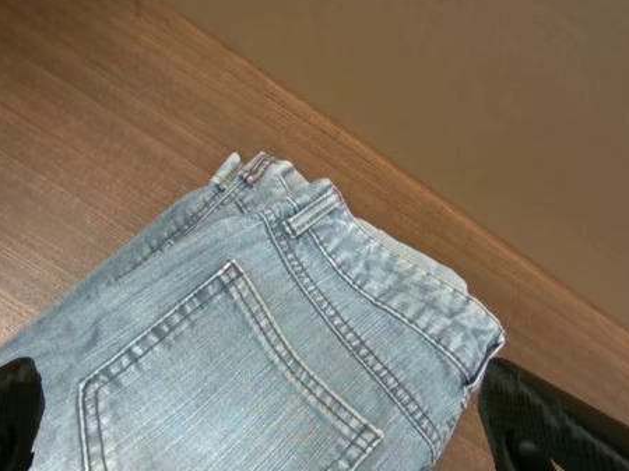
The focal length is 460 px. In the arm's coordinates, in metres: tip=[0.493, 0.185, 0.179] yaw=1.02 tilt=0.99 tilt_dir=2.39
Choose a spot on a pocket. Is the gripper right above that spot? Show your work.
Pocket: pixel (206, 399)
Where the gripper would land: (170, 432)
Gap right in the picture: about 0.018 m
Gap up in the picture: about 0.017 m
Picture right, in the arm's axes = (cos(yaw), sin(yaw)) = (cos(1.02), sin(1.02)) = (0.523, 0.852)
Picture up, in the arm's axes = (-sin(yaw), cos(yaw)) = (-0.852, 0.523)
Move = gap right * picture right + gap up * picture up = 0.018 * (0.523, 0.852) + 0.017 * (-0.852, 0.523) = (-0.005, 0.024) m
Target = tip + move = (0.493, 0.185) + (-0.005, 0.024) = (0.488, 0.209) m
Length of the move = sqrt((-0.005)^2 + 0.024^2) = 0.025 m
Lined up (within 0.02 m)? 0.025 >= 0.02, so no
